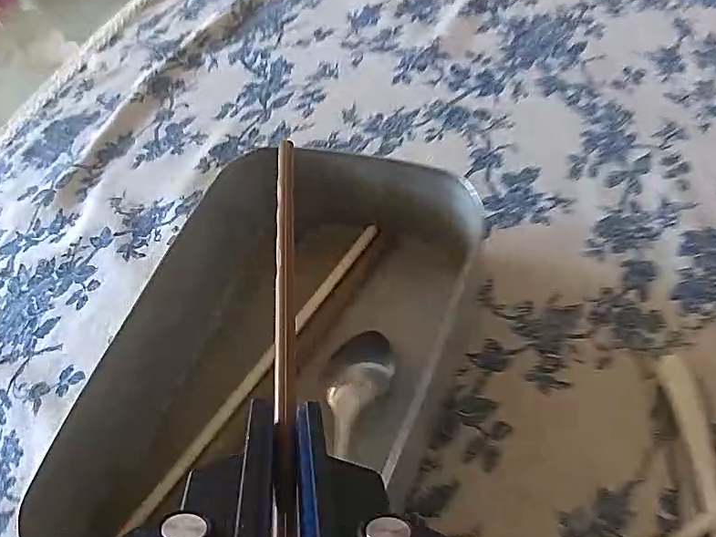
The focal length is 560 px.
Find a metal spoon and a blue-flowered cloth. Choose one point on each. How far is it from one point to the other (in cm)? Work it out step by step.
Metal spoon: at (360, 367), depth ≈ 24.1 cm
Blue-flowered cloth: at (715, 153), depth ≈ 24.8 cm
Offset in the image plane ≈ 24.3 cm
Depth offset = 24.8 - 24.1 = 0.7 cm
Distance = √(offset in the image plane² + depth offset²) = √(24.3² + 0.7²) = 24.3 cm
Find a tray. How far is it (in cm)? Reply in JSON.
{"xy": [198, 326], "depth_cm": 26.5}
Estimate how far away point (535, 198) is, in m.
0.267
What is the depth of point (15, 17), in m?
0.696
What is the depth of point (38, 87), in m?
0.509
